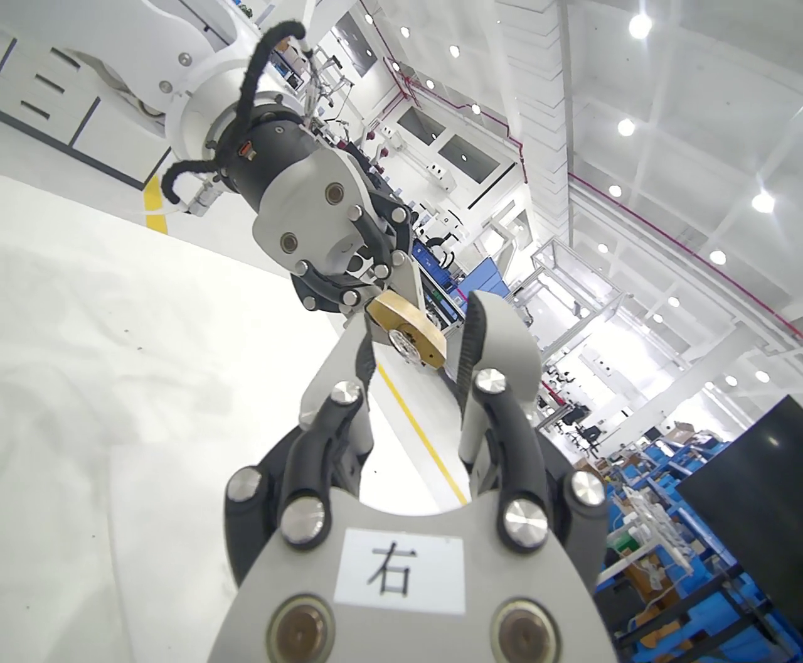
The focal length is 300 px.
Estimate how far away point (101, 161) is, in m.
1.47
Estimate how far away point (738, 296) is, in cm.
380.4
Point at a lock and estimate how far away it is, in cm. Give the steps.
Pixel: (406, 324)
Opposite edges: (379, 295), (441, 367)
Span in the image = √((441 - 379)² + (367 - 295)²) = 95 px
Actual span ≈ 4.7 cm
Distance = focal length · actual span / span in the image = 300 · 4.7 / 95 = 14.8 cm
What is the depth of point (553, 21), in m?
3.19
